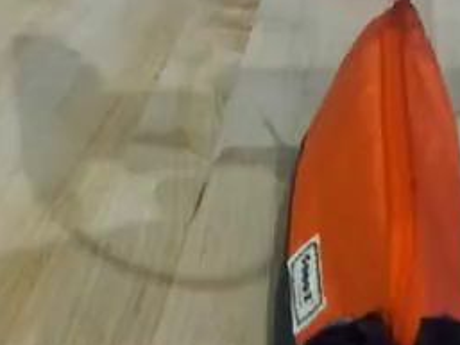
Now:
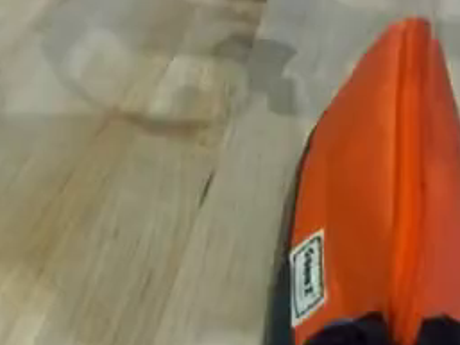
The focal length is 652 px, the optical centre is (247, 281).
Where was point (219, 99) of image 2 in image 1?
[211, 106]
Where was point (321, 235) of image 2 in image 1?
[317, 240]
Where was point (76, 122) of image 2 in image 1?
[67, 132]
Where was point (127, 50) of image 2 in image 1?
[119, 58]
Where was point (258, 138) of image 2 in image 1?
[252, 146]
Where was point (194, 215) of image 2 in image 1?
[187, 225]
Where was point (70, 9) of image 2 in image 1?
[61, 17]
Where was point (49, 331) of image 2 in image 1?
out of view
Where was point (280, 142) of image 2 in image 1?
[273, 149]
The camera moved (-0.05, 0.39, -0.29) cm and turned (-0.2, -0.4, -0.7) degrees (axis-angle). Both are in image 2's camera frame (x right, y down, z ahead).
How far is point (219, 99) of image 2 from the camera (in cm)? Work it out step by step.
Same point in image 1: (211, 106)
Lens distortion: small
With the camera's turn undone = (211, 106) rotated by (0.2, 0.4, 0.7) degrees = (218, 103)
Parallax in y = 103 − 99 = 4 px, too small to triangulate
Estimated depth ≈ 39.3 cm
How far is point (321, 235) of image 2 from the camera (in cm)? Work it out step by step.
Same point in image 1: (317, 240)
Lens distortion: small
With the camera's turn undone = (317, 240) rotated by (0.2, 0.4, 0.7) degrees = (322, 239)
Parallax in y = 239 − 235 = 4 px, too small to triangulate
Estimated depth ≈ 23.8 cm
